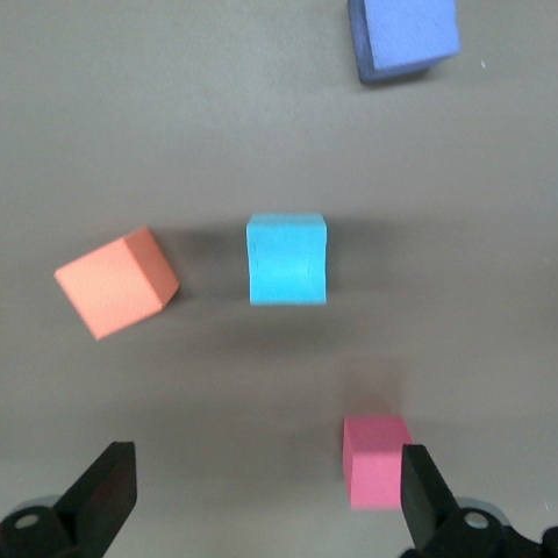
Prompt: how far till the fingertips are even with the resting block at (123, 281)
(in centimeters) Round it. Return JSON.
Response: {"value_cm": 17}

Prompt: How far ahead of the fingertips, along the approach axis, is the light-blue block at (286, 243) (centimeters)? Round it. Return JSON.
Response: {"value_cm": 18}

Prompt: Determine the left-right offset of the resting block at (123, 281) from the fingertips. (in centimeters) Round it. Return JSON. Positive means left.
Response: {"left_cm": 12}

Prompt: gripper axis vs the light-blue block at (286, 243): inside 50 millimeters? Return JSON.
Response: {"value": false}

